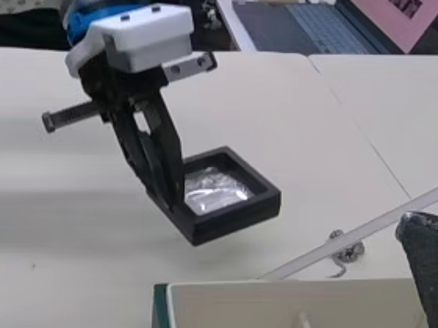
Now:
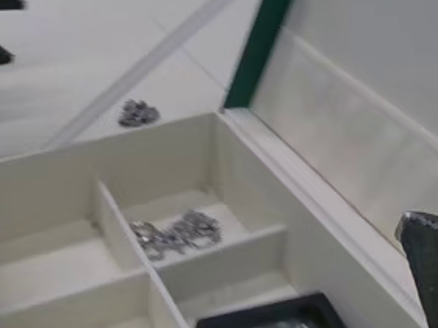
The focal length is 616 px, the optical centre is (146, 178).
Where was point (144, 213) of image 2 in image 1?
out of view
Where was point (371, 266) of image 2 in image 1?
out of view
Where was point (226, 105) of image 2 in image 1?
out of view
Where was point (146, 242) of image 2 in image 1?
out of view
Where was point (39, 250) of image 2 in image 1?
out of view
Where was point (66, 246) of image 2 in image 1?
out of view
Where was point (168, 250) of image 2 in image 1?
out of view
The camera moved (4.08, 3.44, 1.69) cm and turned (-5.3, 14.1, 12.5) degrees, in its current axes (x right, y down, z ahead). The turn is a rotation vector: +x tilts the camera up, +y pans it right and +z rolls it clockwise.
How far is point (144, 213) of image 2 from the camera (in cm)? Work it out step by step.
Match in image 1: out of view, so can't triangulate
Depth by eye ≈ 37.1 cm
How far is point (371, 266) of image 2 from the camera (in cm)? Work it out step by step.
Match in image 1: out of view, so can't triangulate
Depth by eye ≈ 27.3 cm
